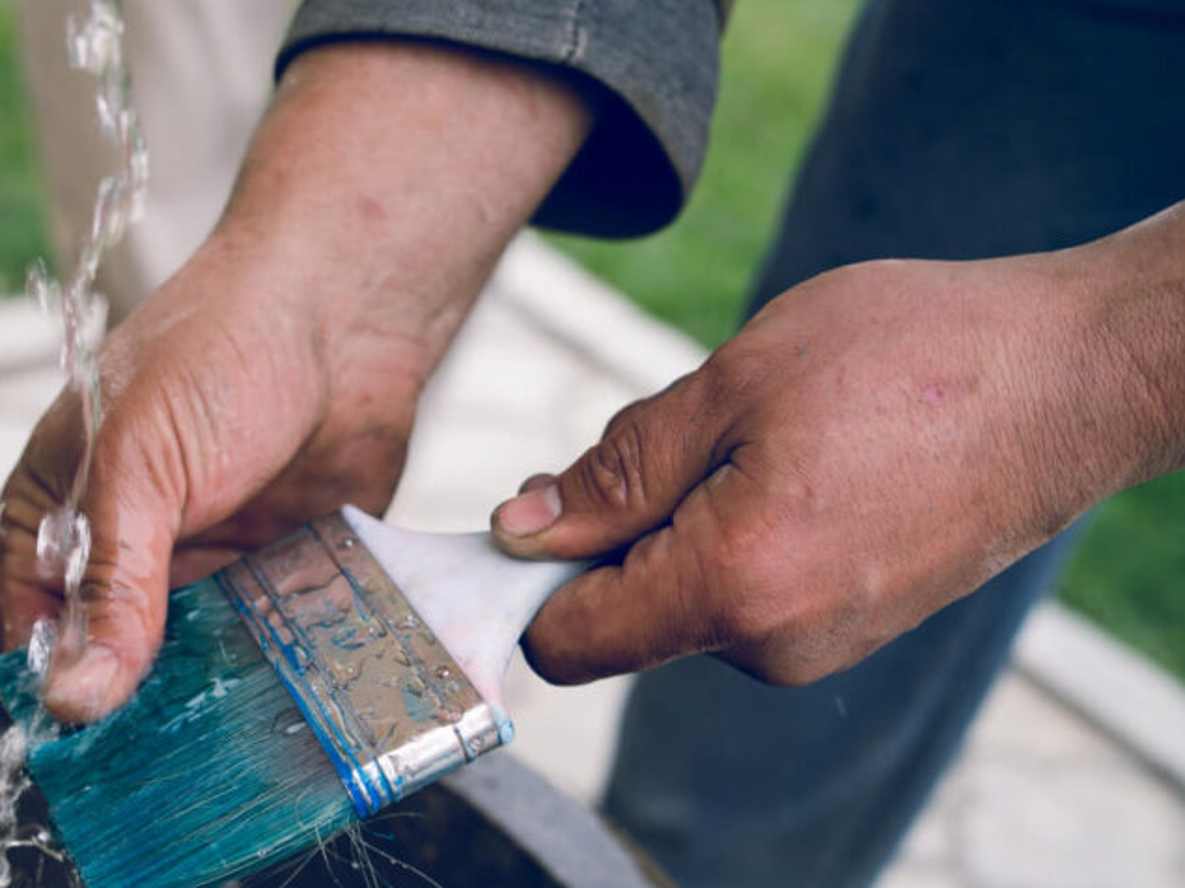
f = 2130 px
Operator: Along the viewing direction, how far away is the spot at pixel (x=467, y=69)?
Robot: Around 0.630m.
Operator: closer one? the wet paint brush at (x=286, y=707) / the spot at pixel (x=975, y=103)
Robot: The nearer one is the wet paint brush at (x=286, y=707).
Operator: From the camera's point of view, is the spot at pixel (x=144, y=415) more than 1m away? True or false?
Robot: False.
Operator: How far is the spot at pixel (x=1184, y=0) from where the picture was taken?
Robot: Roughly 0.664m from the viewpoint.
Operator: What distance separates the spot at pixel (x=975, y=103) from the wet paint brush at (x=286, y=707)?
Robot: That's roughly 0.352m.
